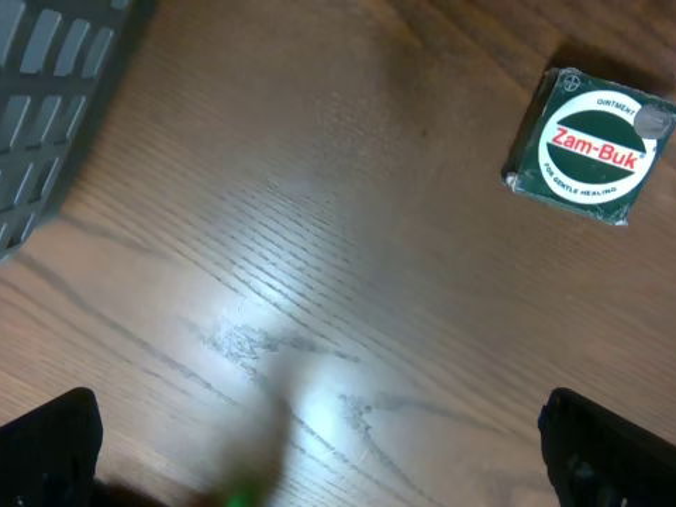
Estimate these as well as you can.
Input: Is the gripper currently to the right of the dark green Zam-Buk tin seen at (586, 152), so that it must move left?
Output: nope
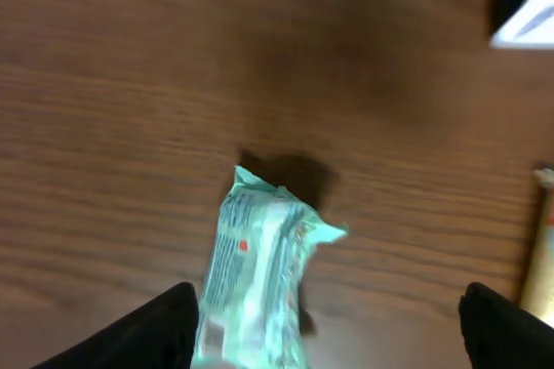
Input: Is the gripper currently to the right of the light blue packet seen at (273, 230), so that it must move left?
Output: yep
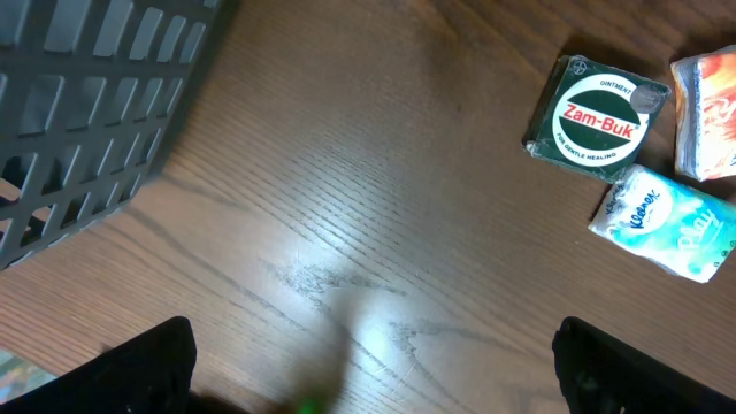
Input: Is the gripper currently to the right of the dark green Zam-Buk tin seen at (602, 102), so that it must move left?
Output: nope
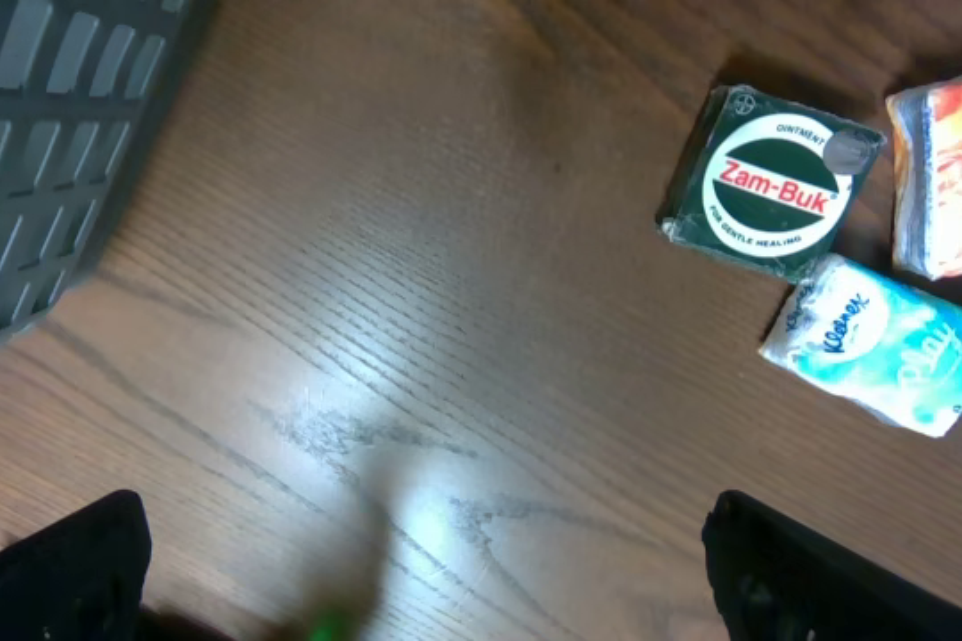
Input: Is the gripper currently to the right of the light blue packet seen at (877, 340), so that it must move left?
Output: nope
